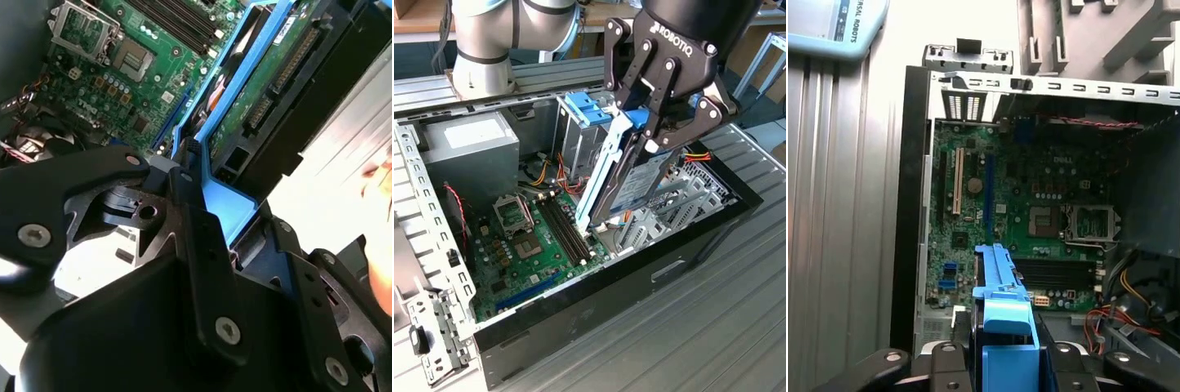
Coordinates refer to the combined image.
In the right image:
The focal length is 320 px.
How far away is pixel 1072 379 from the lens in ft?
0.30

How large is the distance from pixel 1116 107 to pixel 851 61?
352mm

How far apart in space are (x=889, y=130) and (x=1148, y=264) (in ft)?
1.32

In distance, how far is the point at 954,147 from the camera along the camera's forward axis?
428mm

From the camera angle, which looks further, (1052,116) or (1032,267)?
(1032,267)

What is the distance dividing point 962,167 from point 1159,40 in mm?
308

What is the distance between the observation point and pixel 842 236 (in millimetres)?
434

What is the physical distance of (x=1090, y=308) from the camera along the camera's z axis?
0.43 m

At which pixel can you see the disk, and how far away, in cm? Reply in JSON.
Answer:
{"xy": [1000, 302], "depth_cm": 12.6}

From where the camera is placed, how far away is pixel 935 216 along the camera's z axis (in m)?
0.42

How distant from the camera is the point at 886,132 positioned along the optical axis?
443 millimetres

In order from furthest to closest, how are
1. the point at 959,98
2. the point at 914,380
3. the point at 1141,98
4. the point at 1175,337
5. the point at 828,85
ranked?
the point at 828,85 > the point at 1175,337 > the point at 959,98 > the point at 1141,98 > the point at 914,380

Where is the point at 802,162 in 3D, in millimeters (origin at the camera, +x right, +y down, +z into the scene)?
(-247, -45, 433)

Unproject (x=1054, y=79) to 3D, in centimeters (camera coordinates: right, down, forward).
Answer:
(6.1, -10.1, 28.1)

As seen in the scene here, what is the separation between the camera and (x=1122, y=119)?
29.8cm

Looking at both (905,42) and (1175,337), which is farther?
(905,42)

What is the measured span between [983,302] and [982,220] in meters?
0.29

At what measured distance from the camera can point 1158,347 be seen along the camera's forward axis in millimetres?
379
